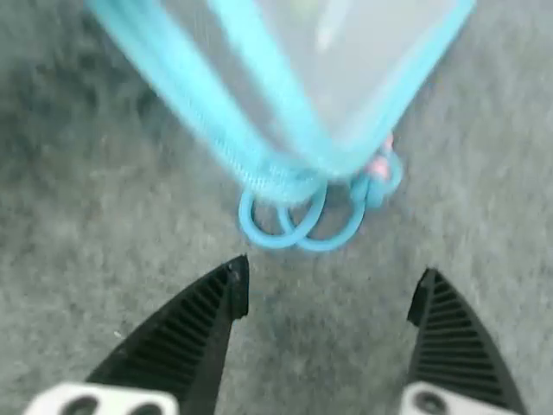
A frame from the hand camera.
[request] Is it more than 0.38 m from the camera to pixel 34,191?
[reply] Nope
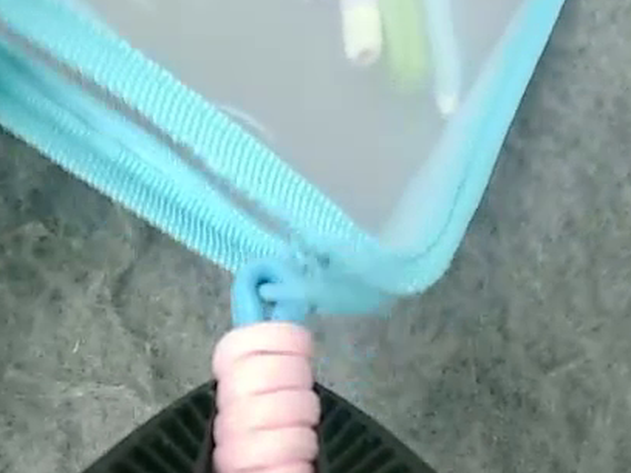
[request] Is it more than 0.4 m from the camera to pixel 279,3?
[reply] Nope
